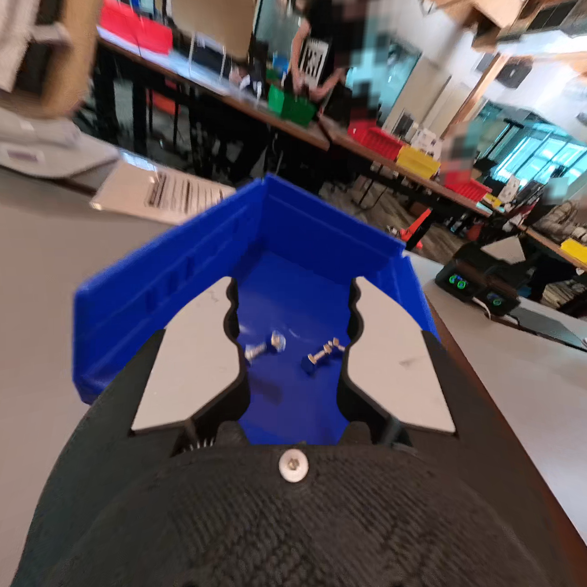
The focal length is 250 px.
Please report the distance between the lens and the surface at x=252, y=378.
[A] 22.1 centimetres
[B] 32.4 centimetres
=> [A] 22.1 centimetres
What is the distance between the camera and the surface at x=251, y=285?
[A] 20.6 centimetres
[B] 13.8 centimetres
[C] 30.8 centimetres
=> [C] 30.8 centimetres
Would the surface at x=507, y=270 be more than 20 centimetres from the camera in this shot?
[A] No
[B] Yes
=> [B] Yes
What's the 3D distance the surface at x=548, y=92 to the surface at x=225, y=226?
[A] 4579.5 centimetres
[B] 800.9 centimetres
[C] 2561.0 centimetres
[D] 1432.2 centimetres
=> [B] 800.9 centimetres
